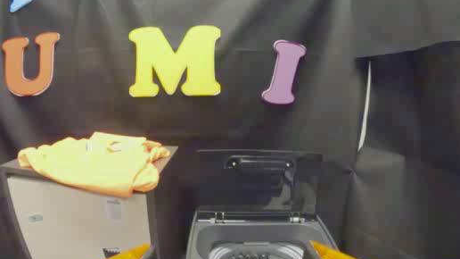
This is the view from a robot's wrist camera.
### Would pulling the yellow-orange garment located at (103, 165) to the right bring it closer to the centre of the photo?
yes

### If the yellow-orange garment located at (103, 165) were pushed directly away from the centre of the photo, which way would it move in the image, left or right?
left

